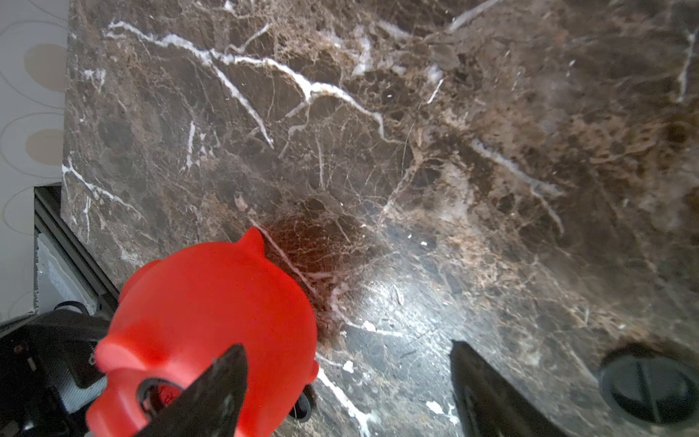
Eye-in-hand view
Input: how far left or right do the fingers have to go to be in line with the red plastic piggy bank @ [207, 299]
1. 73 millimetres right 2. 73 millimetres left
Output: 2
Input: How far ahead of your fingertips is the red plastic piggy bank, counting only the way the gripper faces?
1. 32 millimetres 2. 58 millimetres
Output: 1
